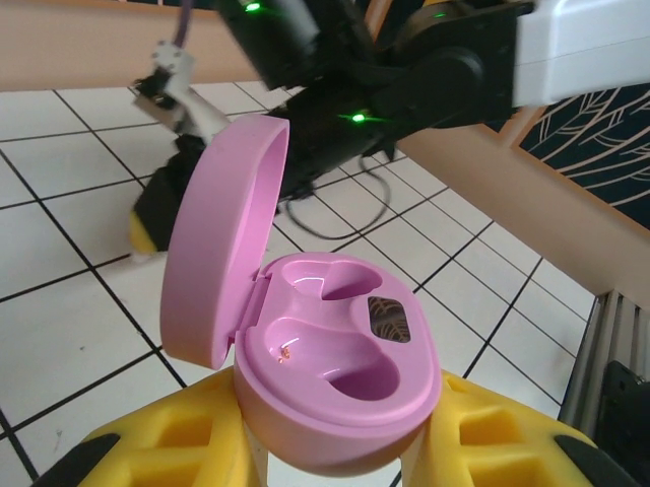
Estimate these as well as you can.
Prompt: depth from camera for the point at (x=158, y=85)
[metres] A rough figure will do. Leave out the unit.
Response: 0.27

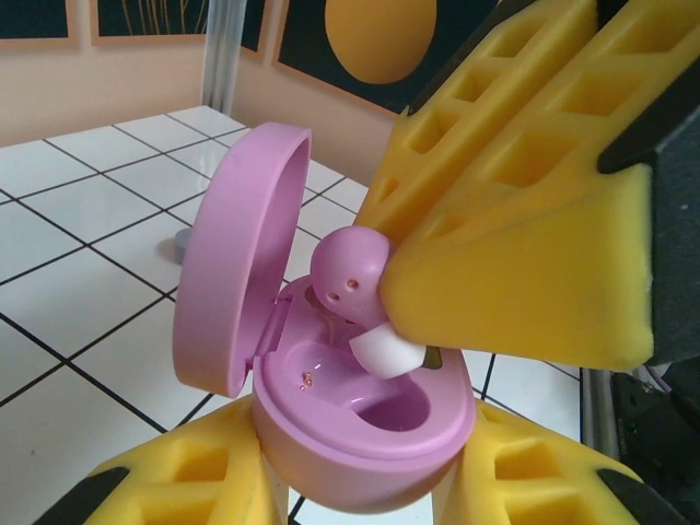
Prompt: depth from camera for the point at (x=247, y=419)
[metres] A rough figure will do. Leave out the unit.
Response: 0.07

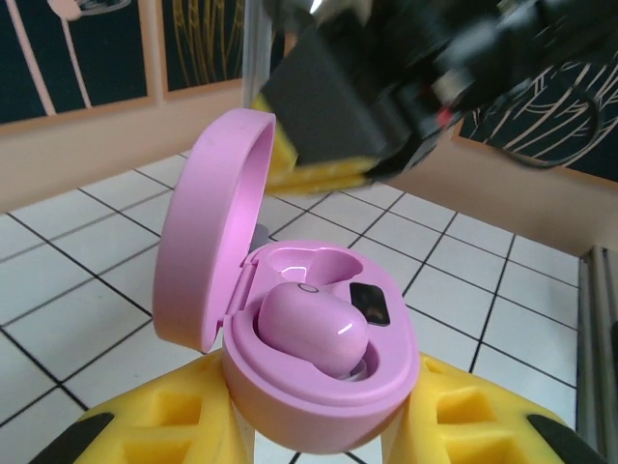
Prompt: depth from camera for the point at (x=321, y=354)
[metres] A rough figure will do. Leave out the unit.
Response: 0.07

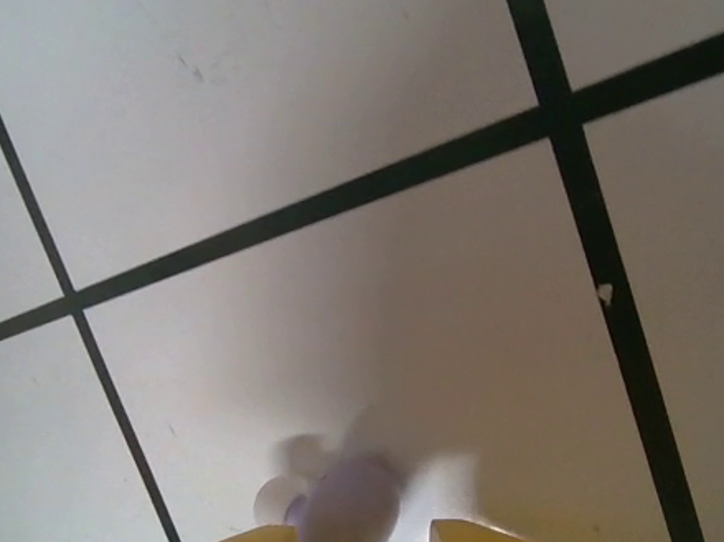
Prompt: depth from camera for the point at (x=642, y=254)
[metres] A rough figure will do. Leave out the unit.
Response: 0.08

